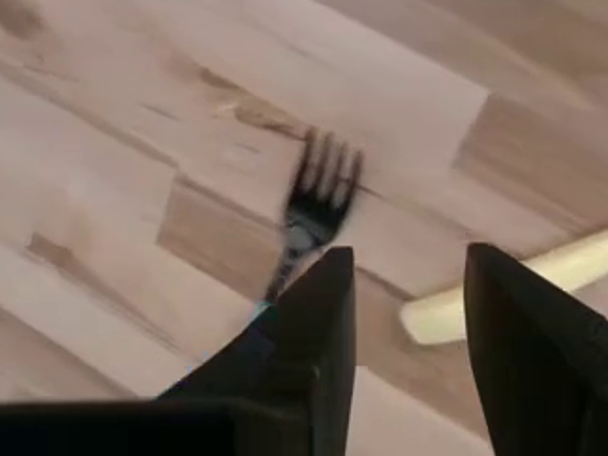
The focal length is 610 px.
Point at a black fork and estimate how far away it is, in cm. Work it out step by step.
Pixel: (323, 192)
Edge pixels: (283, 216), (337, 233)
Span in the image = √((337 − 283)² + (233 − 216)²) = 57 px
Real span ≈ 2.4 cm
Distance = focal length × real span / span in the image = 610 × 2.4 / 57 = 25.7 cm
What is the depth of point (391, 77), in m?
0.226
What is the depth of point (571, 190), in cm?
21.8
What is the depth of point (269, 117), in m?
0.246
